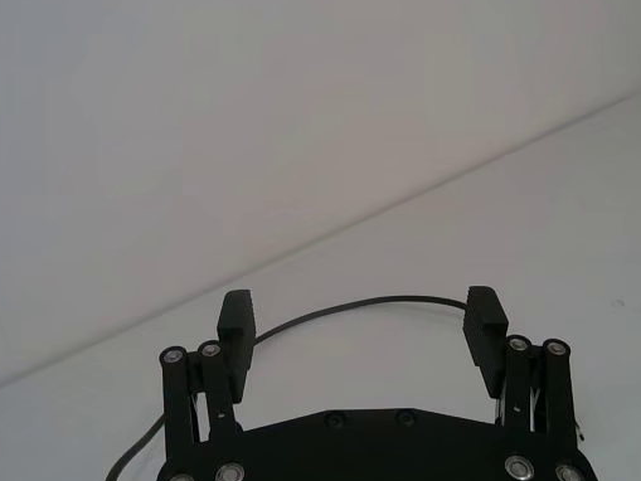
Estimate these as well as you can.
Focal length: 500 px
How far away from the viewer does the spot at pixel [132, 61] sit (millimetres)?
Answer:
428 millimetres
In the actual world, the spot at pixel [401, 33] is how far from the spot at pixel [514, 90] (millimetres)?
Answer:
193 millimetres
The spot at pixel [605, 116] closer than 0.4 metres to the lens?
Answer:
No
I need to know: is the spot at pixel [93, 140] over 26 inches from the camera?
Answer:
No
